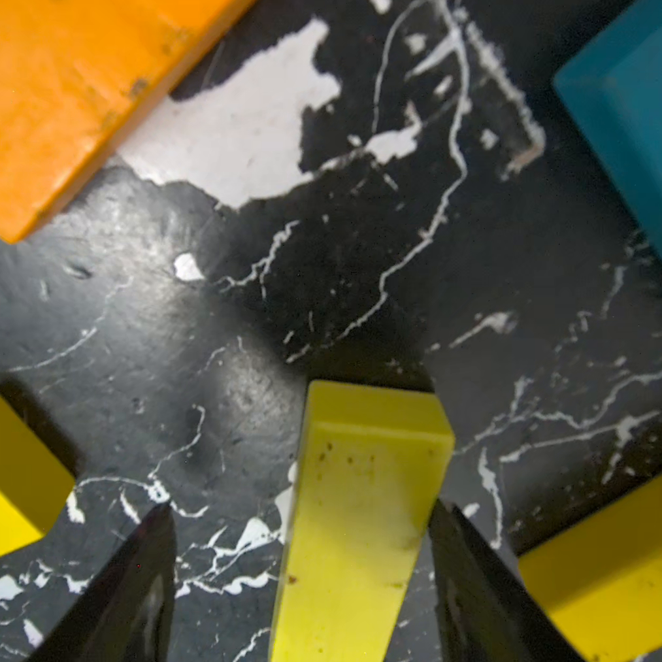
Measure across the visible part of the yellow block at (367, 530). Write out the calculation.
Real size ≈ 2.8 cm
Opposite edges: (291, 519), (421, 539)
Apparent size = √((421 - 291)² + (539 - 519)²) = 132 px
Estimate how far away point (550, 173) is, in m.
0.080
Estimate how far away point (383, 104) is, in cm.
7.6
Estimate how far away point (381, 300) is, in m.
0.089
